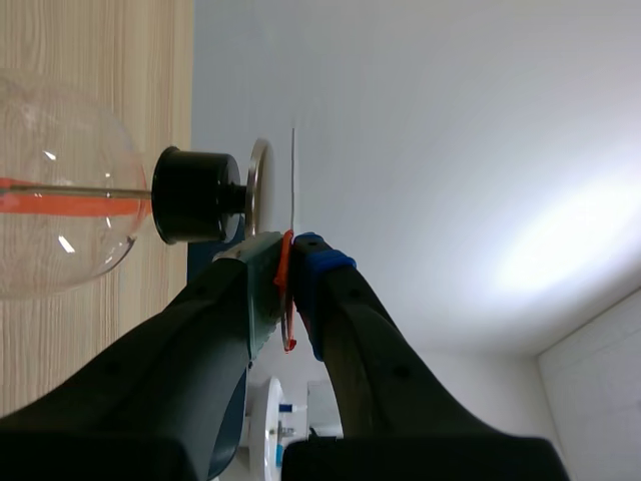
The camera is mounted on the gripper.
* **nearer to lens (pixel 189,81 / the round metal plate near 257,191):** round metal plate near 257,191
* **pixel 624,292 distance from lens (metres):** 1.91
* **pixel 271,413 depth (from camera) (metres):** 2.25
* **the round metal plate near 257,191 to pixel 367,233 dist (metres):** 1.44
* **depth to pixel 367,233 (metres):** 1.57
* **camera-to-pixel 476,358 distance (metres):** 2.68
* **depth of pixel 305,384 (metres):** 2.62
